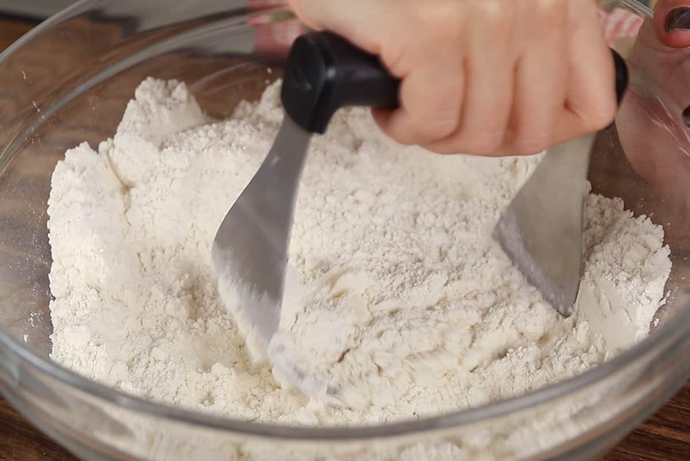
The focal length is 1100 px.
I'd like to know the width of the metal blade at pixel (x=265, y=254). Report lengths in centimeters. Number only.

3

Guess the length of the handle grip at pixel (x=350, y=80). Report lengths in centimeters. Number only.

10

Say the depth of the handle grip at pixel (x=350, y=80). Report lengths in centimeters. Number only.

33

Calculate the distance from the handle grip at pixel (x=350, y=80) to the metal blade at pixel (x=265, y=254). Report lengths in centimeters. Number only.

8

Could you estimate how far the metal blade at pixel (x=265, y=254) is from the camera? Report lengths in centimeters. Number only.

39

